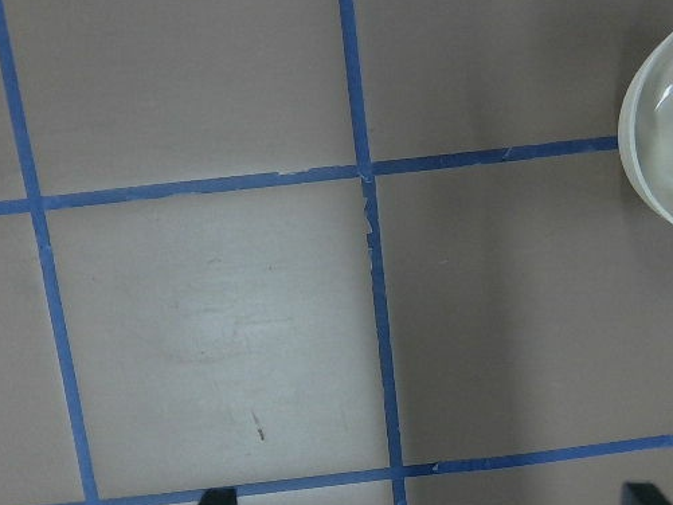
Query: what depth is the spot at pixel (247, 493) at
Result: 50 centimeters or so.
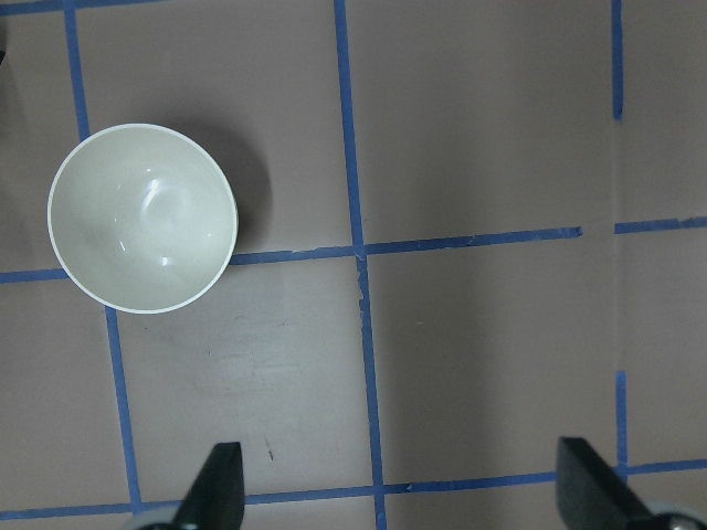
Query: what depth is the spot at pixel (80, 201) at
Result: 43 centimeters or so.
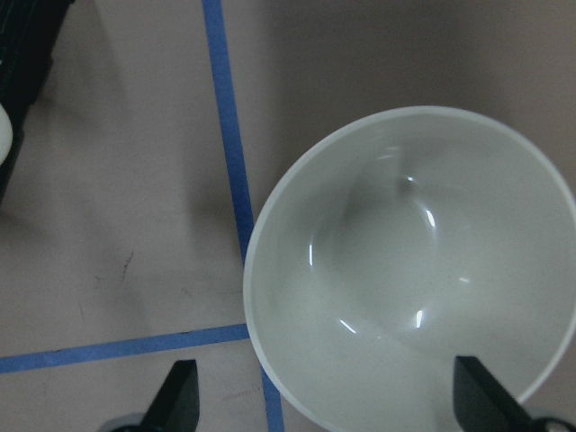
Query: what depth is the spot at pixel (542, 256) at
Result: 20 centimeters or so.
